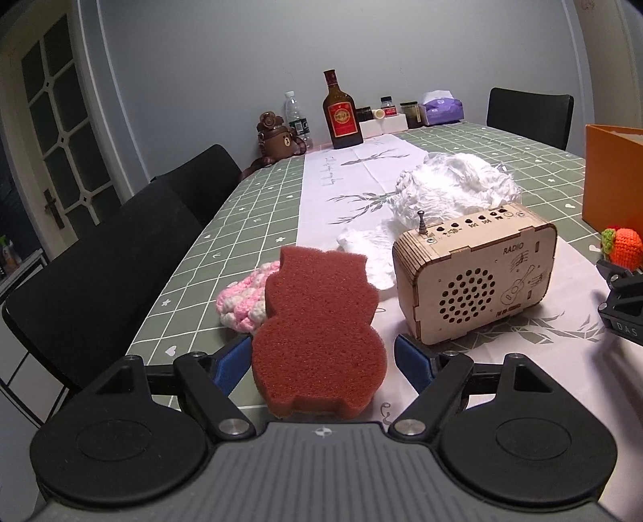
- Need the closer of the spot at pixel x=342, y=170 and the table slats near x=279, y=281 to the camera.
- I don't see any table slats in this image.
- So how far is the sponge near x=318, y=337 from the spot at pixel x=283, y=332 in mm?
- 19mm
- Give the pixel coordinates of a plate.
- I can't answer that: there isn't a plate in the photo.
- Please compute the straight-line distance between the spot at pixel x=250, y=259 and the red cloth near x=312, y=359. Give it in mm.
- I can't spot any red cloth.
